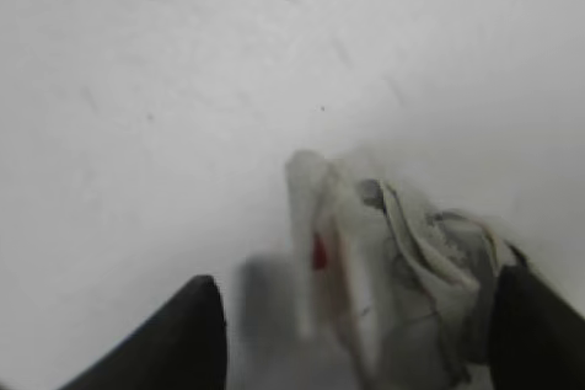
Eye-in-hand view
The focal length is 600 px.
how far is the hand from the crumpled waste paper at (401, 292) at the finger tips about 0.011 m
